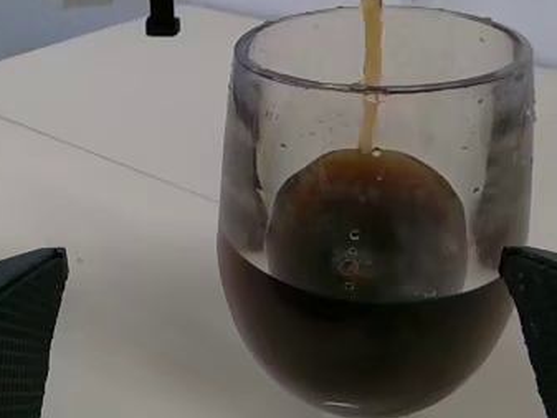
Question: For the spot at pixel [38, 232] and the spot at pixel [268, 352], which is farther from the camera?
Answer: The spot at pixel [38, 232], it's more distant.

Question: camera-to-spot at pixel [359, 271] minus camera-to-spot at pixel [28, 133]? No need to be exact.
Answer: Approximately -40 cm.

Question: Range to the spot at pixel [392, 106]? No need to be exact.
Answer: It's 12 cm away.

